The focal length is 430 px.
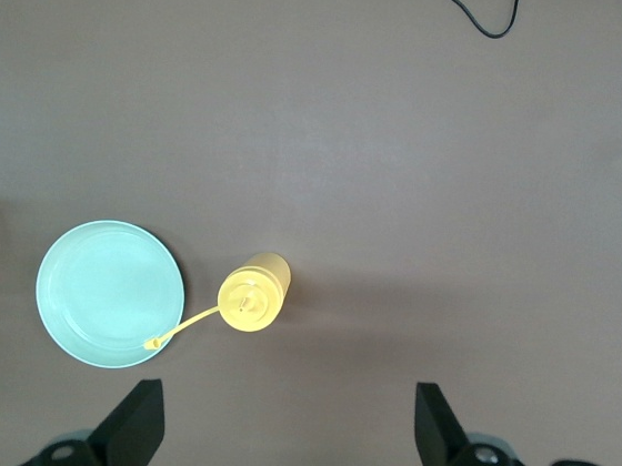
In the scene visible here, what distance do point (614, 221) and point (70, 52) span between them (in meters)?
0.762

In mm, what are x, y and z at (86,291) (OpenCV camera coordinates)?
(-307, 80, 590)

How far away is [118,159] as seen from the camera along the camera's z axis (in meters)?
0.586

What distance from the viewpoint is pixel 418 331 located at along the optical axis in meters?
0.580

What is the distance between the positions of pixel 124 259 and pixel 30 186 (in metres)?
0.165

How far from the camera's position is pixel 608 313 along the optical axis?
568 mm

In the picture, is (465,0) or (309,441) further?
(309,441)

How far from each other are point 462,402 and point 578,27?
52.2 cm

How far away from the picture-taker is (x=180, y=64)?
0.574m

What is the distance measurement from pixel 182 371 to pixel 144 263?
15.9cm

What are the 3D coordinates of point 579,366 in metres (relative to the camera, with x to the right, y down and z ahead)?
(0.368, 0.184, 0.574)

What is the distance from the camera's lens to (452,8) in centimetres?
55.3

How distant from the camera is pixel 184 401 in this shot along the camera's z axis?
1.976 feet

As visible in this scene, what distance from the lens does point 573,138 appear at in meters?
0.556

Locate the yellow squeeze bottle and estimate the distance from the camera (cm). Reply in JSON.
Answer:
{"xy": [254, 292], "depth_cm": 41.4}

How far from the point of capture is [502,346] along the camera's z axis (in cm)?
57.7
